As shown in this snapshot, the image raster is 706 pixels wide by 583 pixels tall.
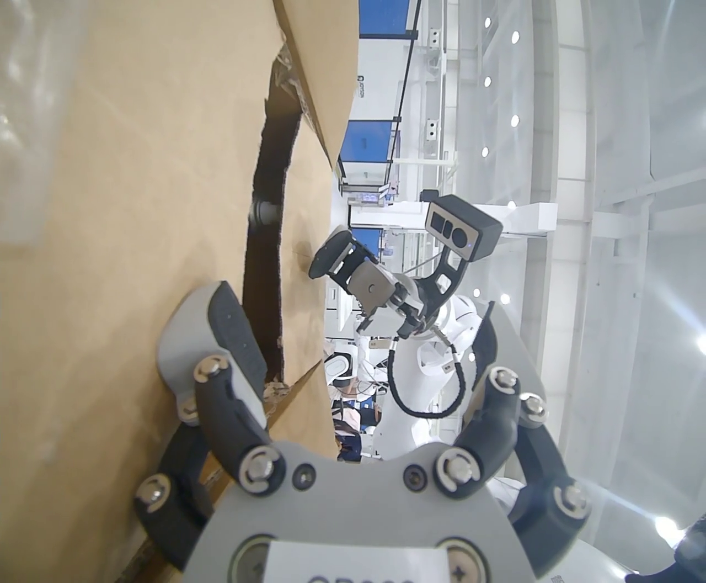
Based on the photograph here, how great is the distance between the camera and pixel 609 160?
393.1cm

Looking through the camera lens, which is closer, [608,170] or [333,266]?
[333,266]

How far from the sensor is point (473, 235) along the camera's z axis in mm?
221

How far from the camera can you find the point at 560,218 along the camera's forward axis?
172.49 inches

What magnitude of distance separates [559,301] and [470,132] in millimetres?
4072

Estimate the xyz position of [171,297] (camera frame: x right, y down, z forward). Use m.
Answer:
(-0.063, 0.002, 0.087)

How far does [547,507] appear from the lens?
6.0cm

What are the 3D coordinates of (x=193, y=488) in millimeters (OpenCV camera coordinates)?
(-47, 56, 71)

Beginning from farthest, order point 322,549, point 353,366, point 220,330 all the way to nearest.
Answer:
point 353,366 → point 220,330 → point 322,549

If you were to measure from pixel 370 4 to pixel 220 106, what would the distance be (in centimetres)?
295.8

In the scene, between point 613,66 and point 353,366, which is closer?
point 353,366

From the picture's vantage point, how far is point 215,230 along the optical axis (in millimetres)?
108

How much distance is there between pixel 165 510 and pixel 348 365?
206.0 cm

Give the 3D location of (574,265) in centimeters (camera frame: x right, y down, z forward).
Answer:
(373.0, -43.6, 445.5)

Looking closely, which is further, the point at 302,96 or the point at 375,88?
the point at 375,88

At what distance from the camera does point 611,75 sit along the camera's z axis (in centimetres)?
368.1

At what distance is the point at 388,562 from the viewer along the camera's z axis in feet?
0.14

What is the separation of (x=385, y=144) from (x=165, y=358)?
15.414ft

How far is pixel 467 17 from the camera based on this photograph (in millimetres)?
5410

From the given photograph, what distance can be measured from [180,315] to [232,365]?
26mm

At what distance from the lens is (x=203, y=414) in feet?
0.22

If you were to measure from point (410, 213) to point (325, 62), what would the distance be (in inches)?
251.00

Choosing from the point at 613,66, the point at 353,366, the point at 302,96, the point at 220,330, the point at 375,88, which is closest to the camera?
the point at 220,330
